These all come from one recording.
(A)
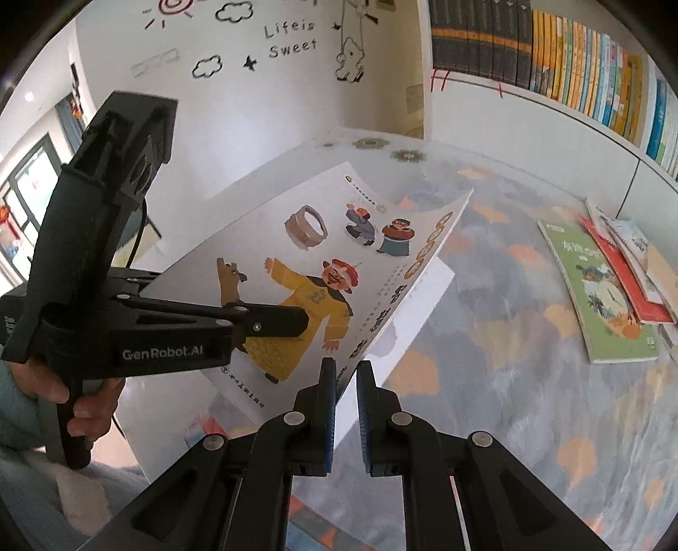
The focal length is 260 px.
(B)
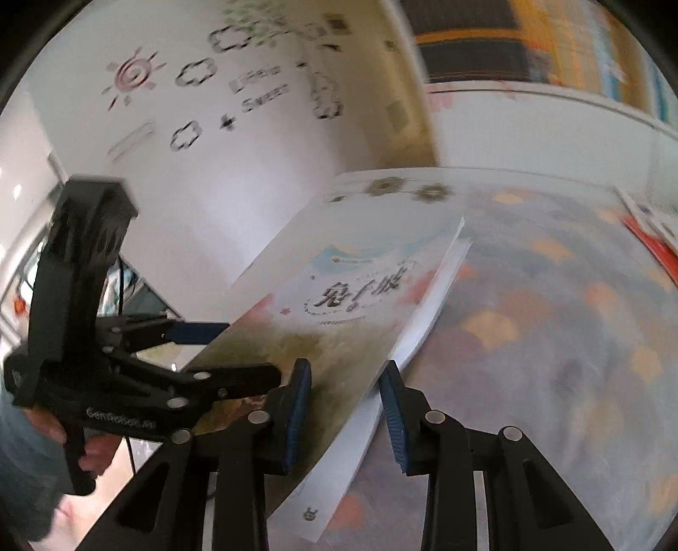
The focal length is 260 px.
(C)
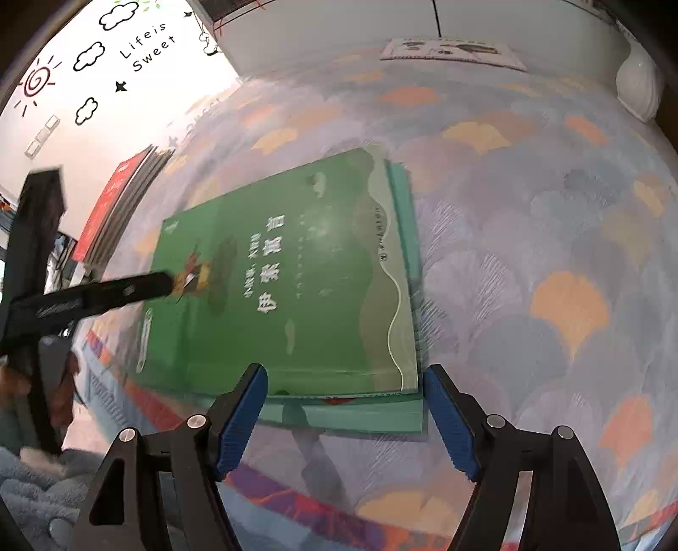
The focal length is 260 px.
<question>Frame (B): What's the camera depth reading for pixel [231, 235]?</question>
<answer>About 129.5 centimeters.</answer>
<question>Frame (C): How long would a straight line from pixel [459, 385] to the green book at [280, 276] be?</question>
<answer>About 12.4 centimeters.</answer>
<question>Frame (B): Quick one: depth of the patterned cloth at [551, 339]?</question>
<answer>About 16.8 centimeters.</answer>
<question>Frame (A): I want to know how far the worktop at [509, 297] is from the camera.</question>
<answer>About 21.2 centimeters.</answer>
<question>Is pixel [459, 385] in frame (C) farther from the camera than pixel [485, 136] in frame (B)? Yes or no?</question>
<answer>No.</answer>
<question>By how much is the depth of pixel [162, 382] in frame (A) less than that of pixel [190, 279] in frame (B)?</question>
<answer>97.1 centimeters.</answer>
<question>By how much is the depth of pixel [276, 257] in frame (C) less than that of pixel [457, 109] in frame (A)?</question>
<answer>23.1 centimeters.</answer>
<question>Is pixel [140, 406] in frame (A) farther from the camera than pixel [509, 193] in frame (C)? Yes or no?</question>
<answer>Yes.</answer>
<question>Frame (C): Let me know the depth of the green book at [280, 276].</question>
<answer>About 16.4 centimeters.</answer>
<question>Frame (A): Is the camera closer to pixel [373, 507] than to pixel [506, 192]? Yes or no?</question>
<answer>Yes.</answer>
